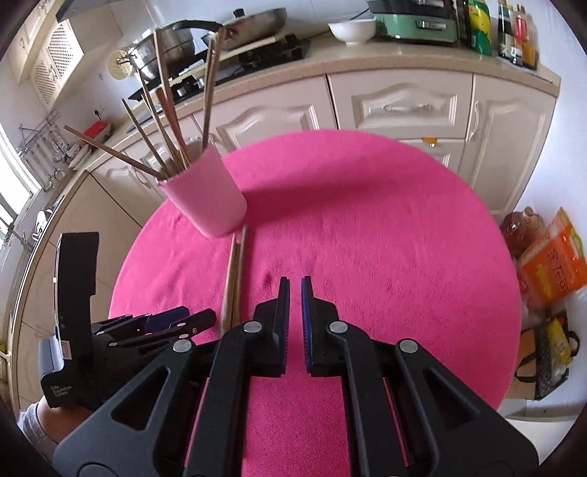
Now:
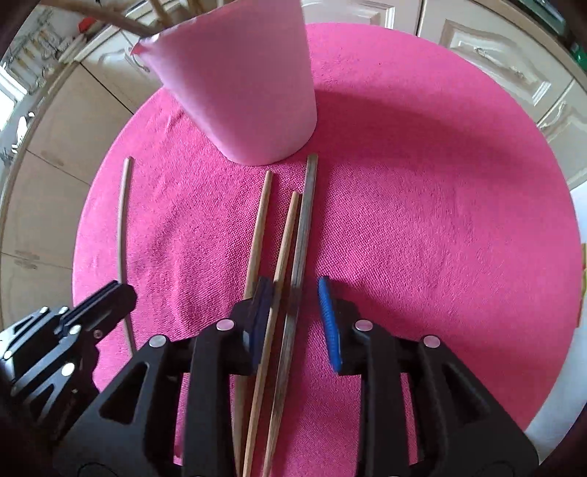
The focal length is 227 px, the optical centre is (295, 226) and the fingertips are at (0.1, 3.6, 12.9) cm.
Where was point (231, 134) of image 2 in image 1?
[204, 223]
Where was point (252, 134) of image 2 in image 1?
[211, 220]
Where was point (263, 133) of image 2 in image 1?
[216, 219]
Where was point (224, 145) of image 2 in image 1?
[202, 229]
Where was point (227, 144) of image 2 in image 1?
[203, 229]
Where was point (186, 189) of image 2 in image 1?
[185, 254]
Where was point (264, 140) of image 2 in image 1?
[218, 222]
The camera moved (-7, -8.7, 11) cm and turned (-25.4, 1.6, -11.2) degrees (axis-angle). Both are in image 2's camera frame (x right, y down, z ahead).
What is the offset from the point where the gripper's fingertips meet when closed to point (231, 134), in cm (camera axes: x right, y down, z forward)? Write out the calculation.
Same point in image 1: (204, 223)
Lens distortion: too large to triangulate
Estimated depth ≈ 11.8 cm
Right of the camera ≈ -3.6 cm
Down from the camera ≈ -5.2 cm
Offset = (right, down, depth) - fingertips = (-3.6, -5.2, 11.8) - (0.1, 3.6, 12.9) = (-3.7, -8.8, -1.1) cm
Between the fingers? no
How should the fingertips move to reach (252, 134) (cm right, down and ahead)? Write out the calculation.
Same point in image 1: (211, 220)
Lens distortion: too large to triangulate
Estimated depth ≈ 11.9 cm
Right of the camera ≈ -2.4 cm
Down from the camera ≈ -5.2 cm
Offset = (right, down, depth) - fingertips = (-2.4, -5.2, 11.9) - (0.1, 3.6, 12.9) = (-2.5, -8.8, -1.0) cm
Between the fingers? no
